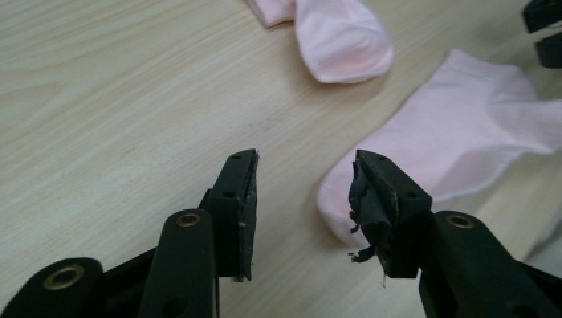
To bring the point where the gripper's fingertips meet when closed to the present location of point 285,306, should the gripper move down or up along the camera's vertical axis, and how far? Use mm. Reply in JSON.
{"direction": "down", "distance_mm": 61}

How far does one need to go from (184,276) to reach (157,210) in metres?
0.099

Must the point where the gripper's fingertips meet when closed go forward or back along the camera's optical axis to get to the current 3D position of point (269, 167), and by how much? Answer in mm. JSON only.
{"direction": "forward", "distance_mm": 45}

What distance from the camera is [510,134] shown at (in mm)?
180

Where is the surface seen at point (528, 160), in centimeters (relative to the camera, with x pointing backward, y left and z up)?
(-18.1, -15.7, -0.1)

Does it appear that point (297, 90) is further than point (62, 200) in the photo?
Yes

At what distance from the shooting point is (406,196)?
0.073 metres

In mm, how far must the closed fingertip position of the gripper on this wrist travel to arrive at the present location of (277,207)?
43

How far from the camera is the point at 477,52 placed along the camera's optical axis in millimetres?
214

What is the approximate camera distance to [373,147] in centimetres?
17.0

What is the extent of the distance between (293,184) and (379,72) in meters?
0.094

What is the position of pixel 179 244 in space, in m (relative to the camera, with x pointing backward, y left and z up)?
(-0.062, 0.022, -0.018)

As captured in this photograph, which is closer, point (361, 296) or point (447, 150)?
point (361, 296)

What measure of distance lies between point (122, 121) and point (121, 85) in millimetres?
24

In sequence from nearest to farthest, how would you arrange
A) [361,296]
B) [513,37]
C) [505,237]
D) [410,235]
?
[410,235] < [361,296] < [505,237] < [513,37]

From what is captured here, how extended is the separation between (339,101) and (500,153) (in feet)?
0.336

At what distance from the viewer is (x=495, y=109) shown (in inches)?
7.39

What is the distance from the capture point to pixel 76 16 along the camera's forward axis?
181 millimetres

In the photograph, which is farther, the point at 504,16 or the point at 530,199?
the point at 504,16

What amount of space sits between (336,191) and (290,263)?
0.147 feet

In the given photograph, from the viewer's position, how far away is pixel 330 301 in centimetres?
13.6

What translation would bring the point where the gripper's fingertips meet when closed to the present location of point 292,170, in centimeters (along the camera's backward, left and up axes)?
(-4.6, 0.3, 0.1)

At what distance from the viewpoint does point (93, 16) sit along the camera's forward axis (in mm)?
183

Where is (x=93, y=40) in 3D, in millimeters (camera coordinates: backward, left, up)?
(-176, 116, 74)

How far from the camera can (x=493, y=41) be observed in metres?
0.221

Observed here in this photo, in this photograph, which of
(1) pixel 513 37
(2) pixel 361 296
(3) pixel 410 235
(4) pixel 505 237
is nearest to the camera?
(3) pixel 410 235

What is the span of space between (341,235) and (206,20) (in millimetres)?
162
